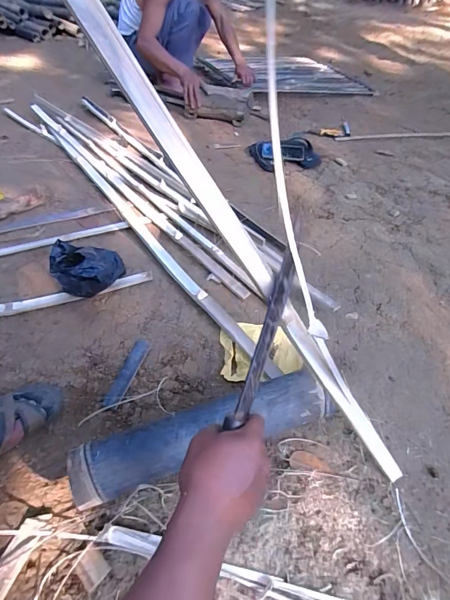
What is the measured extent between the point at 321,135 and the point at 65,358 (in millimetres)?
1483

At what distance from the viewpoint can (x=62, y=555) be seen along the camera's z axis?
55.4 cm

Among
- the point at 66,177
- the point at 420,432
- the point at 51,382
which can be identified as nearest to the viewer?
the point at 420,432

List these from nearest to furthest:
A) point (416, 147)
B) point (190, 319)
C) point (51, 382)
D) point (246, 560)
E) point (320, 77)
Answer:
point (246, 560)
point (51, 382)
point (190, 319)
point (416, 147)
point (320, 77)

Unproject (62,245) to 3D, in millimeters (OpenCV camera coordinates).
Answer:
(-415, -140, 934)

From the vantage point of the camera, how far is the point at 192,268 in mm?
1023

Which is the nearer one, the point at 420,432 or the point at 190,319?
the point at 420,432

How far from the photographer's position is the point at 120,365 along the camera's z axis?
0.786m

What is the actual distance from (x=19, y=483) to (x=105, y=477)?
193 mm

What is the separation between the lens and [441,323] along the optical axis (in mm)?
881

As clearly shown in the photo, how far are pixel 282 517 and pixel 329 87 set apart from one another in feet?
7.474

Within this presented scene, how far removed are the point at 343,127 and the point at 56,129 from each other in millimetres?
1331

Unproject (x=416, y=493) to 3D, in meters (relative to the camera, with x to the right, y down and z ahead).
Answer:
(0.323, 0.327, 0.618)

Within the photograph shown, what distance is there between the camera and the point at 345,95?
213.0 centimetres

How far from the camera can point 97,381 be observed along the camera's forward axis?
29.97 inches

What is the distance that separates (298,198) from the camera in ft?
4.115

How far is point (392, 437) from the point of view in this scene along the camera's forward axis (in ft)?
2.236

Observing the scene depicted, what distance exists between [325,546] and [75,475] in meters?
0.396

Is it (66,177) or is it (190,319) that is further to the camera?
(66,177)

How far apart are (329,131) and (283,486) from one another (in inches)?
63.30

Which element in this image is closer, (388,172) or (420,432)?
(420,432)

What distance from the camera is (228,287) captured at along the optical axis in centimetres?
94.2

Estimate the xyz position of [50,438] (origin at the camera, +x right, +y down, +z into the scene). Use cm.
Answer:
(-32.8, 26.1, 68.6)
